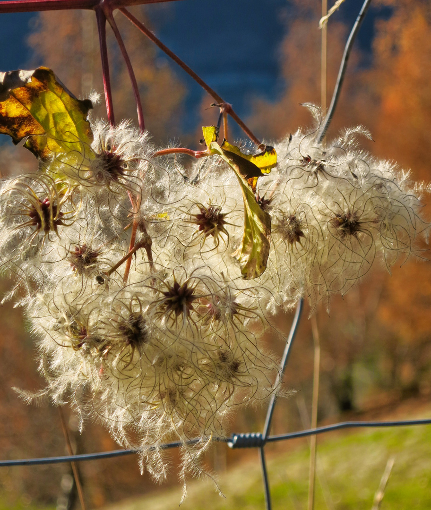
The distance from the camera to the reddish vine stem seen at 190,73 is 27.6 centimetres.
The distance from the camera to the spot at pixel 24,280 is 26.4 centimetres.
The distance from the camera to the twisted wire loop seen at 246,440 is 34.6 centimetres.
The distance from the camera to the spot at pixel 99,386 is 25.4 centimetres.
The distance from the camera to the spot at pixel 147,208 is 25.6 centimetres.
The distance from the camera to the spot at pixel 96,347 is 24.6 centimetres.
